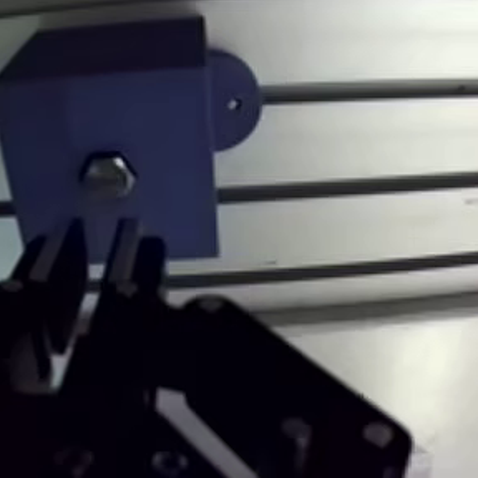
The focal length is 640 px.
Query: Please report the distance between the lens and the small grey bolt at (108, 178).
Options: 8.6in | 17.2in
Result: 8.6in
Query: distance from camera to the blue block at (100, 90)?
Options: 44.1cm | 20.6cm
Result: 20.6cm
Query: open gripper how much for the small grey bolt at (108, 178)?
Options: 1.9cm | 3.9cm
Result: 1.9cm
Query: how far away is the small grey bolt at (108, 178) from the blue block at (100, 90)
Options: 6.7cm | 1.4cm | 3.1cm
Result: 3.1cm
